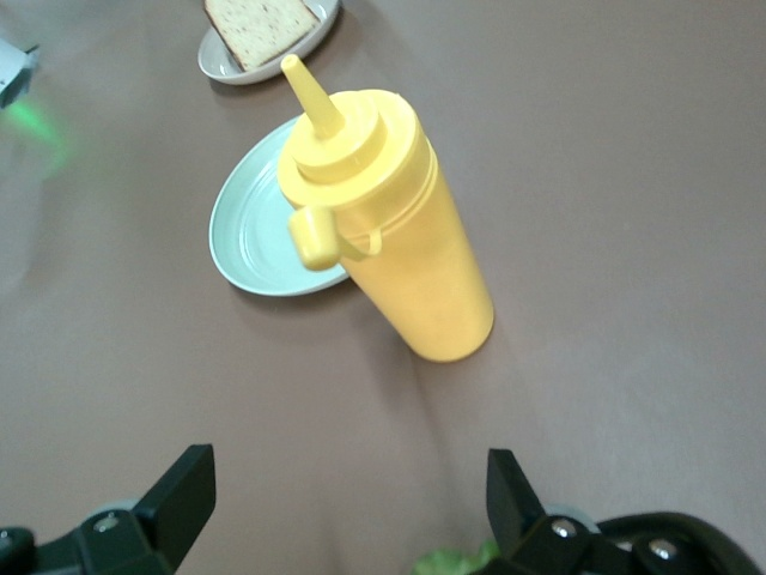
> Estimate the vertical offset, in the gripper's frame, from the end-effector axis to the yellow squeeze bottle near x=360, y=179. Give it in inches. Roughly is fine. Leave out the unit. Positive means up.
4
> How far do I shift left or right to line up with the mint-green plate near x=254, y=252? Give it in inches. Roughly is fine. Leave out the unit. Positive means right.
-4
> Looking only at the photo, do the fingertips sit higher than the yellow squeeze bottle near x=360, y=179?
No
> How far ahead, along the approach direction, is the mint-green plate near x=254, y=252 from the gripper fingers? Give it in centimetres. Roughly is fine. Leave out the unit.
25
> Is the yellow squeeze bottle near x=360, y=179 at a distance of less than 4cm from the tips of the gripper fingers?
No
